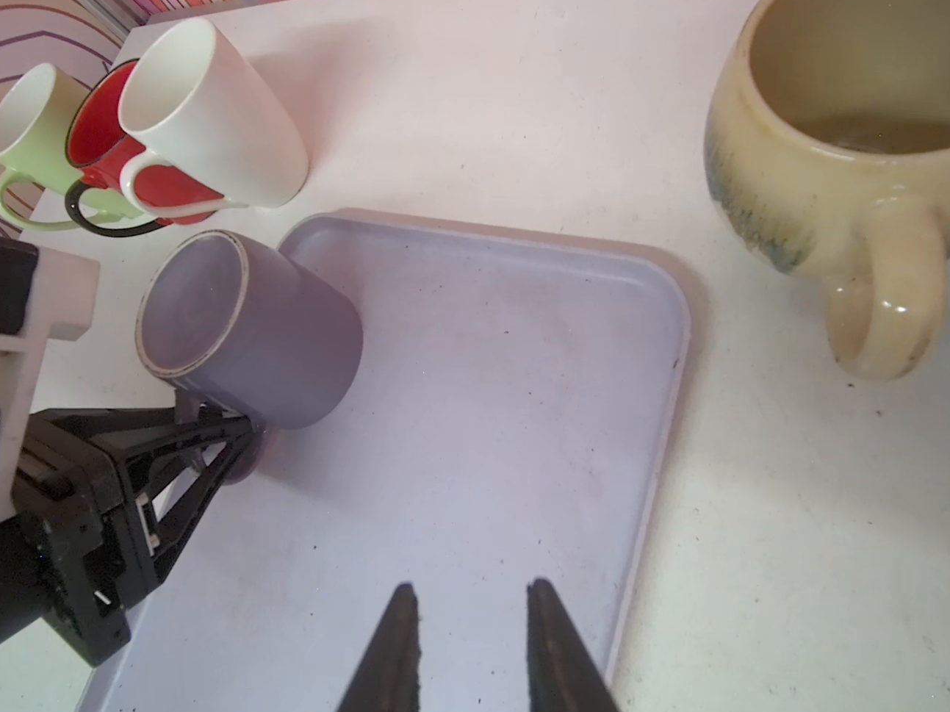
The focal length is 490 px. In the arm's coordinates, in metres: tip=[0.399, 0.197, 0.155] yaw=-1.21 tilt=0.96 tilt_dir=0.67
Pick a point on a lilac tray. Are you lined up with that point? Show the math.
Lilac tray: pixel (475, 437)
Where the gripper would land if it went straight down: (585, 584)
Gap right in the image ≈ -0.049 m
Gap up in the image ≈ 0.062 m
Image right, in the arm's axes = (cos(yaw), sin(yaw)) = (cos(-1.21), sin(-1.21)) = (0.353, -0.936)
Image up, in the arm's axes = (-sin(yaw), cos(yaw)) = (0.936, 0.353)
Move = gap right × image right + gap up × image up = -0.049 × (0.353, -0.936) + 0.062 × (0.936, 0.353) = (0.041, 0.068) m
Target = tip + move = (0.399, 0.197) + (0.041, 0.068) = (0.440, 0.265) m
Length of the move = √(0.041² + 0.068²) = 0.079 m
Lined up (within 0.02 m)? 0.079 ≥ 0.02, so no
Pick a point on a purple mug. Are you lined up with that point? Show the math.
Purple mug: pixel (276, 338)
Where the gripper would land if it went straight down: (585, 584)
Gap right in the image ≈ -0.132 m
Gap up in the image ≈ 0.104 m
Image right, in the arm's axes = (cos(yaw), sin(yaw)) = (cos(-1.21), sin(-1.21)) = (0.353, -0.936)
Image up, in the arm's axes = (-sin(yaw), cos(yaw)) = (0.936, 0.353)
Move = gap right × image right + gap up × image up = -0.132 × (0.353, -0.936) + 0.104 × (0.936, 0.353) = (0.051, 0.160) m
Target = tip + move = (0.399, 0.197) + (0.051, 0.160) = (0.450, 0.357) m
Length of the move = √(0.051² + 0.160²) = 0.168 m
Lined up (within 0.02 m)? 0.168 ≥ 0.02, so no
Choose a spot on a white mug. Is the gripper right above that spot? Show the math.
White mug: pixel (214, 117)
Where the gripper would land if it went straight down: (585, 584)
Gap right in the image ≈ -0.181 m
Gap up in the image ≈ 0.237 m
Image right, in the arm's axes = (cos(yaw), sin(yaw)) = (cos(-1.21), sin(-1.21)) = (0.353, -0.936)
Image up, in the arm's axes = (-sin(yaw), cos(yaw)) = (0.936, 0.353)
Move = gap right × image right + gap up × image up = -0.181 × (0.353, -0.936) + 0.237 × (0.936, 0.353) = (0.158, 0.253) m
Target = tip + move = (0.399, 0.197) + (0.158, 0.253) = (0.557, 0.450) m
Length of the move = √(0.158² + 0.253²) = 0.298 m
Lined up (within 0.02 m)? 0.298 ≥ 0.02, so no
